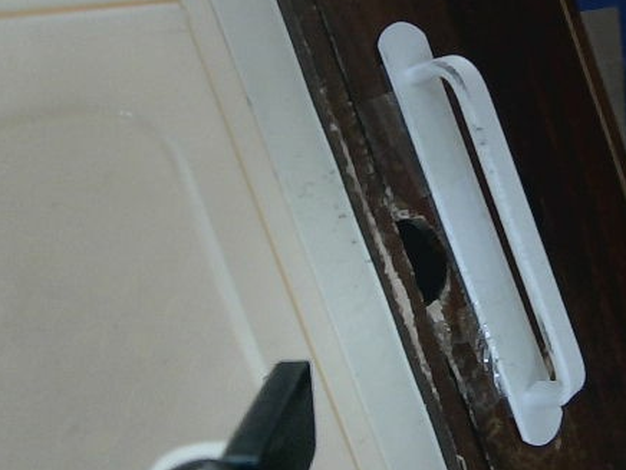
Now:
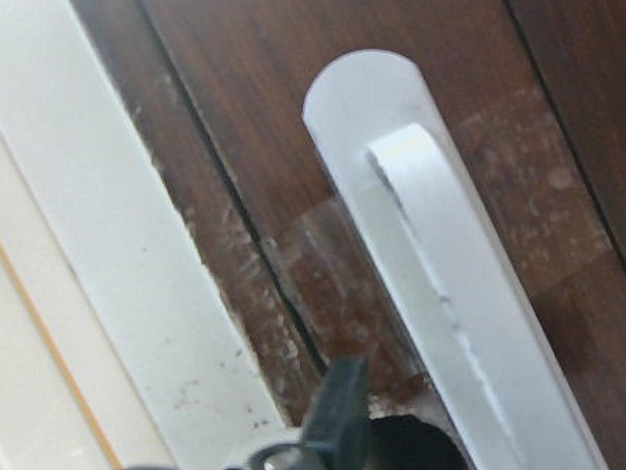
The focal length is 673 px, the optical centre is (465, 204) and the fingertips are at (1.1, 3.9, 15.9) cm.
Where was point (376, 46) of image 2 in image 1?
[408, 21]
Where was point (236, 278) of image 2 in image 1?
[345, 122]
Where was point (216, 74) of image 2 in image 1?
[336, 12]
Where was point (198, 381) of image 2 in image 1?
[312, 183]
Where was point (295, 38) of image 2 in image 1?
[371, 7]
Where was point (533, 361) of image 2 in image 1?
[511, 165]
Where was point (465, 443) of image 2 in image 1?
[448, 236]
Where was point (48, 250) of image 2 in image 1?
[236, 86]
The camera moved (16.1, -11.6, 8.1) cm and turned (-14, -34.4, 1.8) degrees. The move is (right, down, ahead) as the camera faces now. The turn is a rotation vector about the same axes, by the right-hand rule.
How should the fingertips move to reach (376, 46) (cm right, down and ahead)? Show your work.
Same point in image 1: (408, 21)
Lens distortion: small
Without the rotation = (408, 21) rotated by (14, 34.4, -1.8) degrees = (858, -228)
Parallax in x = 858 - 376 = 482 px
Pixels from centre = 858 - 465 = 393 px
Depth = (focal length * move right - pixels from centre * move ahead) / parallax = (673 * 16.1 - 393 * 8.1) / 482 = (10835.3 - 3183.3) / 482 = 7652 / 482 = 15.9 cm
Right of the camera = (x - centre x) * depth / focal length = (376 - 465) * 15.9 / 673 = -2.1 cm
Down from the camera = (y - centre y) * depth / focal length = (46 - 204) * 15.9 / 673 = -3.7 cm
From the fingertips = (right, down, depth) - fingertips = (-2.1, -3.7, 15.9) - (1.1, 3.9, 15.9) = (-3.2, -7.6, 0.0) cm
If I closed now, would that point be between the fingertips? no
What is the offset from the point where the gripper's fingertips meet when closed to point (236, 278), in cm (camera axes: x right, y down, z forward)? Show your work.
Same point in image 1: (345, 122)
Lens distortion: small
Without the rotation = (345, 122) rotated by (14, 34.4, -1.8) degrees = (771, -76)
Parallax in x = 771 - 236 = 535 px
Pixels from centre = 771 - 465 = 306 px
Depth = (focal length * move right - pixels from centre * move ahead) / parallax = (673 * 16.1 - 306 * 8.1) / 535 = (10835.3 - 2478.6) / 535 = 8356.7 / 535 = 15.6 cm
Right of the camera = (x - centre x) * depth / focal length = (236 - 465) * 15.6 / 673 = -5.3 cm
Down from the camera = (y - centre y) * depth / focal length = (278 - 204) * 15.6 / 673 = 1.7 cm
From the fingertips = (right, down, depth) - fingertips = (-5.3, 1.7, 15.6) - (1.1, 3.9, 15.9) = (-6.4, -2.2, -0.3) cm
If I closed now, would that point be between the fingertips? no
